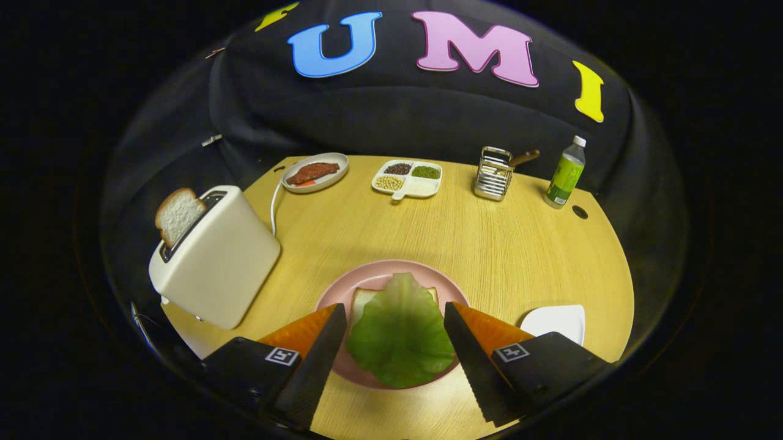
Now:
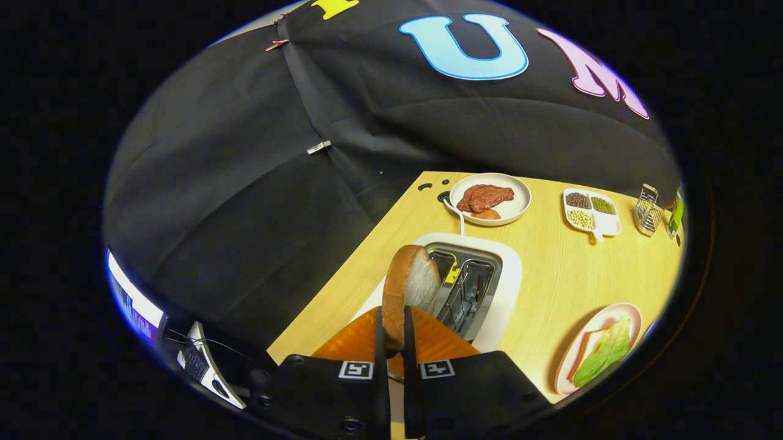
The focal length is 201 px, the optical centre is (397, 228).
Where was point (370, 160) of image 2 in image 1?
[249, 150]
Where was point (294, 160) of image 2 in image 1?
[191, 152]
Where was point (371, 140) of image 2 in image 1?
[251, 132]
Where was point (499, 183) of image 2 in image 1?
[330, 160]
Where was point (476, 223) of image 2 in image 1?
[292, 191]
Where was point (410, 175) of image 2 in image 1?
[277, 161]
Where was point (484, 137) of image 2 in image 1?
[328, 124]
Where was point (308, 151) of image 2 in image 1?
[202, 144]
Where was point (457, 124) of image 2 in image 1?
[308, 115]
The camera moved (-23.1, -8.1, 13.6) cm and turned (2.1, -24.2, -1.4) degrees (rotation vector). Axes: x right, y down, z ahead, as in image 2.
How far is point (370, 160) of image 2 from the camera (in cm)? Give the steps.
In image 1: (249, 150)
Lens distortion: too large to triangulate
Depth by eye ≈ 78.4 cm
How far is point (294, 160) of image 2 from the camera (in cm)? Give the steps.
In image 1: (191, 152)
Lens distortion: too large to triangulate
Depth by eye ≈ 63.6 cm
